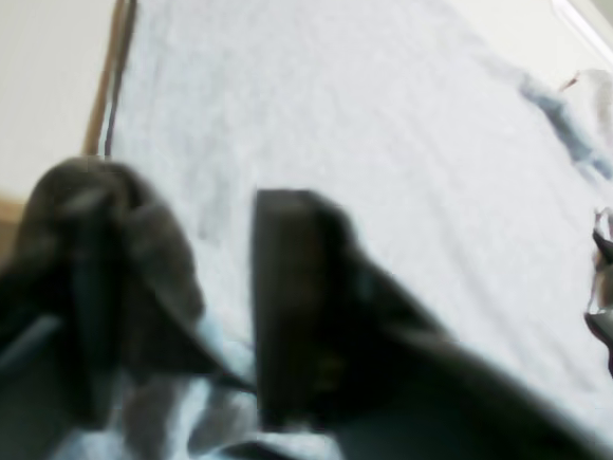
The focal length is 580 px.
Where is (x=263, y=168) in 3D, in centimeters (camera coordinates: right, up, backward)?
(-1.8, 2.4, -22.8)

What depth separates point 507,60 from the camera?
0.470 metres

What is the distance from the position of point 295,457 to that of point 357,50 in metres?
0.217

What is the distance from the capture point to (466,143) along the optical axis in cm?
36.3

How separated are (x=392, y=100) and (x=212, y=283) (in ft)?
0.584

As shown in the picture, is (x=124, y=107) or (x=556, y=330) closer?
(x=124, y=107)

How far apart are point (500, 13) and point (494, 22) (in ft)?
0.092

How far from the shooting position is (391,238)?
27.2 cm

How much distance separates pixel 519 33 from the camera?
51.8cm

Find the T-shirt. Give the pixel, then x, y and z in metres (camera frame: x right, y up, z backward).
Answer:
(358, 79), at (0.025, 0.076, -0.307)

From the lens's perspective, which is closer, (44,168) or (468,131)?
(44,168)

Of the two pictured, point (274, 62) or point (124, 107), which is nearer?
point (124, 107)

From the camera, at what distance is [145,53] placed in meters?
0.206

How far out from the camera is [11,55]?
0.168 meters

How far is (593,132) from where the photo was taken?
0.522 m

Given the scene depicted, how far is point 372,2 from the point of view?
35.2 centimetres

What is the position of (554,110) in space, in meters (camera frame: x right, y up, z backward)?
(0.184, 0.090, -0.483)

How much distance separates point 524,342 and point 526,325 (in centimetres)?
1.2
